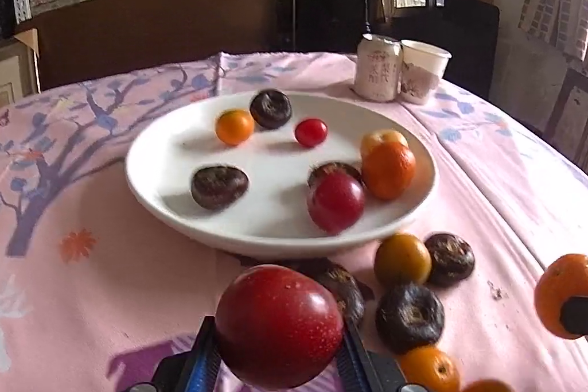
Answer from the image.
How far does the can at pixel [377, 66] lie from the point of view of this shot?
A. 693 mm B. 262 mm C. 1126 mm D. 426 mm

D

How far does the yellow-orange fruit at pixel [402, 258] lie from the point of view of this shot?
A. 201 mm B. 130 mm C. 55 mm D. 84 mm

A

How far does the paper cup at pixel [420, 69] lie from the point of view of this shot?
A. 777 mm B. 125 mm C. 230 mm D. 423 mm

D

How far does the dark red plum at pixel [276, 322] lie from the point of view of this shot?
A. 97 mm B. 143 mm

A

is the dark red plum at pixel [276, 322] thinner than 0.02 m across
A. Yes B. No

B

